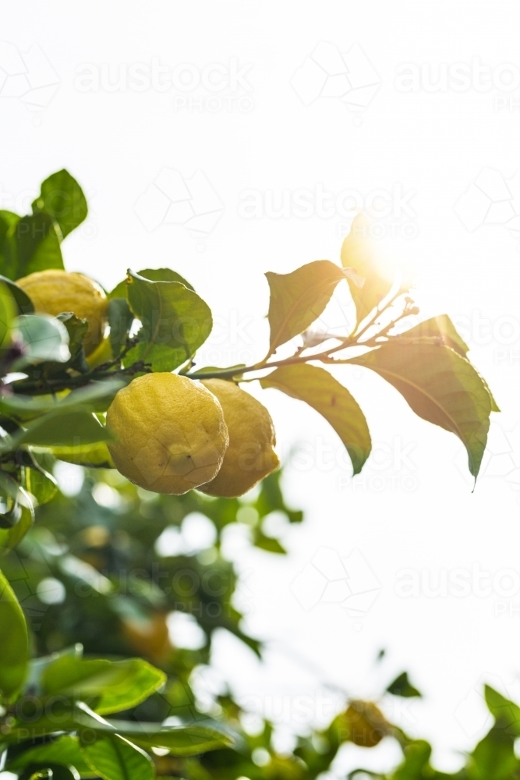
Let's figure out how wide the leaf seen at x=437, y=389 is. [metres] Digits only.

0.040

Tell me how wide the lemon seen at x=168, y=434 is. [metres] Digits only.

0.064

